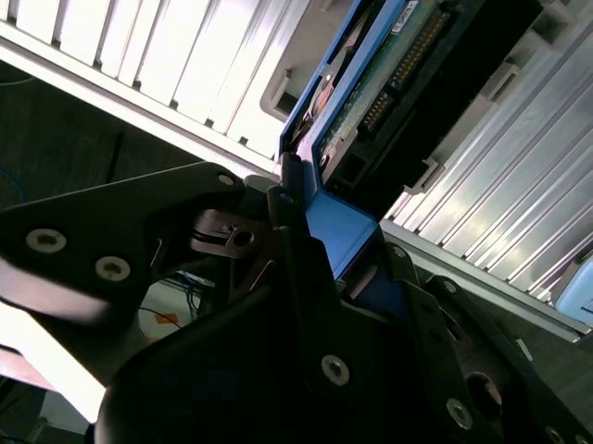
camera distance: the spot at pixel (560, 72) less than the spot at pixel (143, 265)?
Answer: no
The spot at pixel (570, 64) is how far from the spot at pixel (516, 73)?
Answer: around 7.4 cm
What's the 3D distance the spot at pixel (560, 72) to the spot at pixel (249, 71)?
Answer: around 31.1 cm
